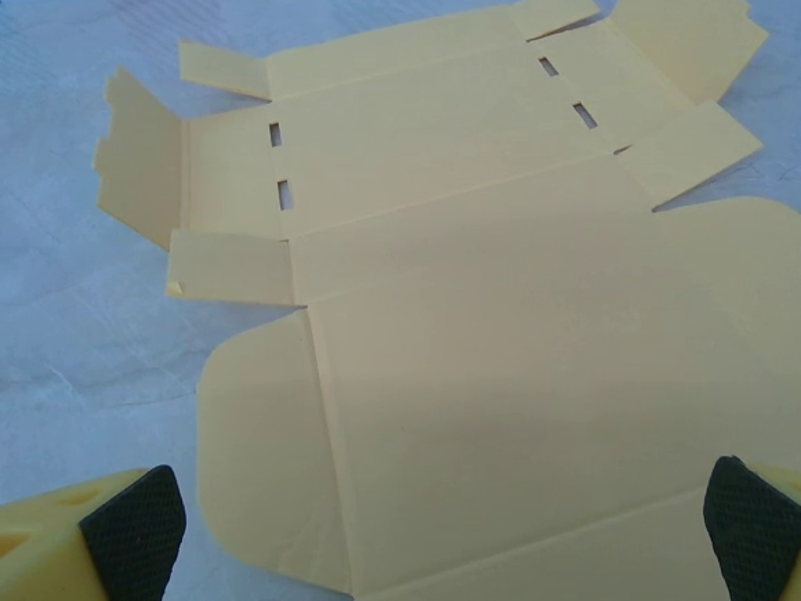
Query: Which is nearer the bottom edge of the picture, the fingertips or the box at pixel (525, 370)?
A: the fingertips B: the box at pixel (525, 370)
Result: A
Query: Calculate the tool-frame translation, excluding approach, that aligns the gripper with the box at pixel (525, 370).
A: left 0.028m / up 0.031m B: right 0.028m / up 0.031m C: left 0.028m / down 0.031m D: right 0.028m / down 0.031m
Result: D
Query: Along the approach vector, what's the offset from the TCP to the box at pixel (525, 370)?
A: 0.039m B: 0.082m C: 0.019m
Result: B
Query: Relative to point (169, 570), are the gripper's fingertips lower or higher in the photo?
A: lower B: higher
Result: B
